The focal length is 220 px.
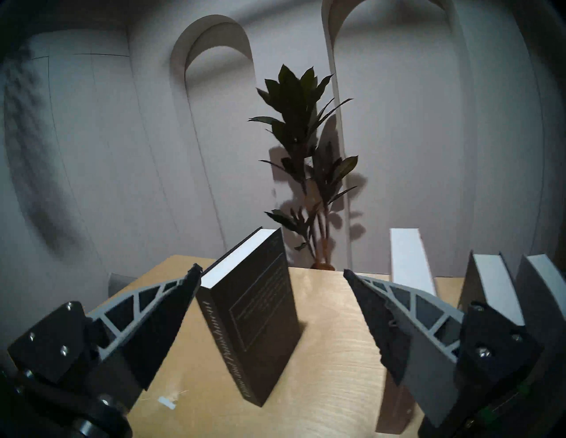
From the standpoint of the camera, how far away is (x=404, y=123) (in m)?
1.287

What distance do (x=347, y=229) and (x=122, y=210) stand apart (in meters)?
1.822

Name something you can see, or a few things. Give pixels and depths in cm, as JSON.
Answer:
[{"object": "black book", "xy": [257, 330], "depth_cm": 31.1}]

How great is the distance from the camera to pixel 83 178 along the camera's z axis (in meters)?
1.381

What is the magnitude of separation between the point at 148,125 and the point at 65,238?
1188 millimetres

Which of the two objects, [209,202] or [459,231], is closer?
[459,231]

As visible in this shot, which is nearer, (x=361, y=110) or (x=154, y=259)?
(x=361, y=110)

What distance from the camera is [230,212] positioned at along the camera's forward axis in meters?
2.103

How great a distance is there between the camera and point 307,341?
17.47 inches

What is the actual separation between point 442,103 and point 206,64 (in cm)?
177.7

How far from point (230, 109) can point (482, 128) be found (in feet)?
5.698

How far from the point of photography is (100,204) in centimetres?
151.4

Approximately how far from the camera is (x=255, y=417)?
1.009 ft

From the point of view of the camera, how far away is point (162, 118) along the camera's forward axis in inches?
69.57

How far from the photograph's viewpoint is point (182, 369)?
41.4cm

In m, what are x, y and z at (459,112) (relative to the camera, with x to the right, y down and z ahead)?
(1.122, -0.648, 1.110)

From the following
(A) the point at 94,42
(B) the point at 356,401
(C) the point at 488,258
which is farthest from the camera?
(A) the point at 94,42

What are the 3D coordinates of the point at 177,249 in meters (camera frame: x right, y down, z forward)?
(-1.059, 0.339, 2.222)
